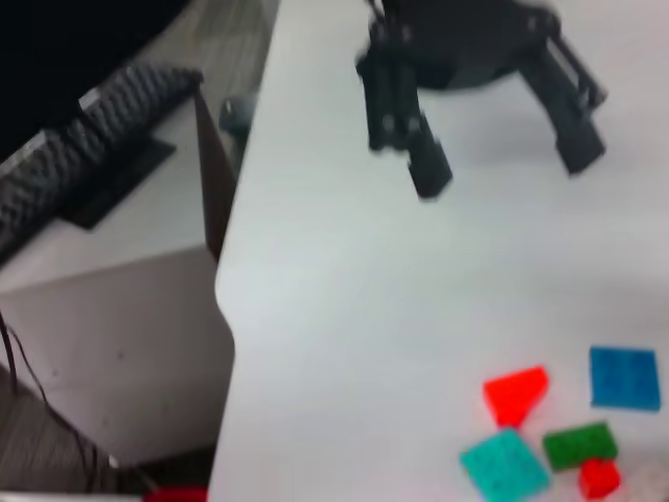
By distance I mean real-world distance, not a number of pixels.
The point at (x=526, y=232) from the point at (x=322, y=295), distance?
~135 millimetres

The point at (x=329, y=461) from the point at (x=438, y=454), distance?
~56 millimetres

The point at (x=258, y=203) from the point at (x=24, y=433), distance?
~1071 millimetres

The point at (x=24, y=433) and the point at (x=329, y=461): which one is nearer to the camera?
the point at (x=329, y=461)

